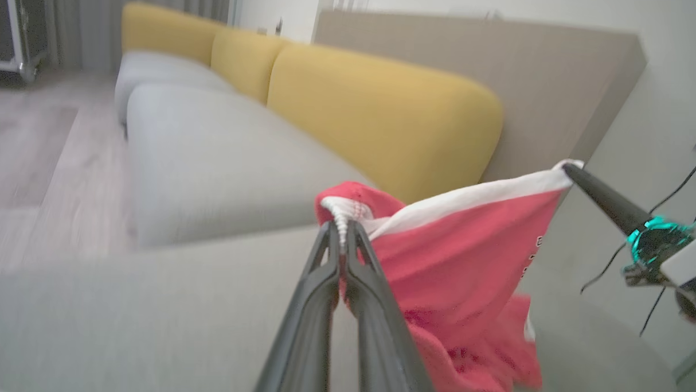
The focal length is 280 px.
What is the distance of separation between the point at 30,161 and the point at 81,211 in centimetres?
43.4

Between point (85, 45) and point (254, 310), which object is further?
point (85, 45)

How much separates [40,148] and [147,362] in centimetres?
152.5

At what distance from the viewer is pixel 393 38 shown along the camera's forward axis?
1.26 meters

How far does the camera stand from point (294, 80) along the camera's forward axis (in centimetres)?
129.9

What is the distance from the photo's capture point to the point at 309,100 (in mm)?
1201

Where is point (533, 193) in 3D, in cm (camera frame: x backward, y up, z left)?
(-23.8, 0.2, -15.7)

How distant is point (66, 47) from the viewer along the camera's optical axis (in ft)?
7.75

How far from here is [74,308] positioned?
0.22 metres

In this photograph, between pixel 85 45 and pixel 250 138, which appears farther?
pixel 85 45

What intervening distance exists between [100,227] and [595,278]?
63.96 inches

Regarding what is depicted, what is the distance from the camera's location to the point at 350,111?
0.99 metres

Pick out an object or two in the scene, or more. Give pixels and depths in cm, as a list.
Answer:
- red garment [450,259]: 19.9 cm

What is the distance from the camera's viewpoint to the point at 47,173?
99.3 cm

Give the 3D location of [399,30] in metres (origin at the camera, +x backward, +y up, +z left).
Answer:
(-1.234, 0.716, -0.224)

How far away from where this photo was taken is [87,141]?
129.4cm

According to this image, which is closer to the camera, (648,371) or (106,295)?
(106,295)

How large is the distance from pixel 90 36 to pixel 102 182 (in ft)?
7.88
